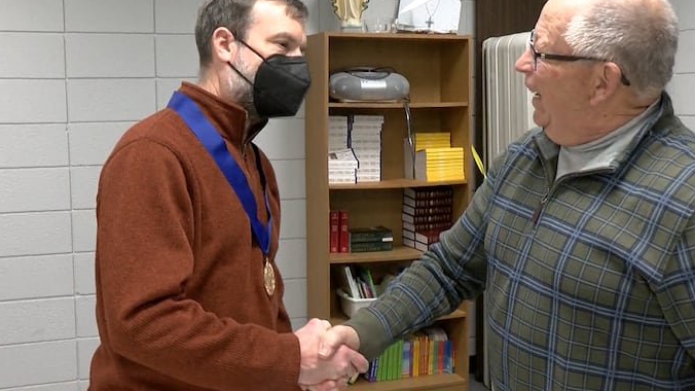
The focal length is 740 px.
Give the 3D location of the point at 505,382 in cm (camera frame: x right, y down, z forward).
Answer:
(36, 42, 169)

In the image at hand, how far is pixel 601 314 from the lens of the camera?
4.76ft

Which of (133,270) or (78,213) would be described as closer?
(133,270)

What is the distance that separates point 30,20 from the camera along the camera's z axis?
11.0 ft

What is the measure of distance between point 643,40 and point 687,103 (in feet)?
8.48

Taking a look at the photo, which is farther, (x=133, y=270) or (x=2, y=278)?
(x=2, y=278)

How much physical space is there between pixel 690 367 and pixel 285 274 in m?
2.69

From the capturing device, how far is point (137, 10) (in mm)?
3527

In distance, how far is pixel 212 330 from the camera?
4.98 ft

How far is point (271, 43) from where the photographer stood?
1.89 metres

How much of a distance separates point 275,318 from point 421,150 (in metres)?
2.20

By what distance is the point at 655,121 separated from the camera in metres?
1.49

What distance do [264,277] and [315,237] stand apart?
6.59 ft

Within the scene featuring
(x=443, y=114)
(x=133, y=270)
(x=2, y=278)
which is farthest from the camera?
(x=443, y=114)

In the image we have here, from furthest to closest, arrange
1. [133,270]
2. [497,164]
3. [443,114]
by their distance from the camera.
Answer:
[443,114] → [497,164] → [133,270]

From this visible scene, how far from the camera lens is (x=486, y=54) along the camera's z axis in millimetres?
4016

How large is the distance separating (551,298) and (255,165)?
811 millimetres

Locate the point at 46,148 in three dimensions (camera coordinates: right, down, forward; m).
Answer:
(-1.41, -0.22, 3.44)

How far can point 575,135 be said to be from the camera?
156 cm

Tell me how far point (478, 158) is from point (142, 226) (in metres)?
2.79

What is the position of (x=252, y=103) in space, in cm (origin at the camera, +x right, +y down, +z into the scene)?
(-24, -24, 189)

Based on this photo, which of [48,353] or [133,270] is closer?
[133,270]

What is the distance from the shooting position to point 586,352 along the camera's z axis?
4.85 feet
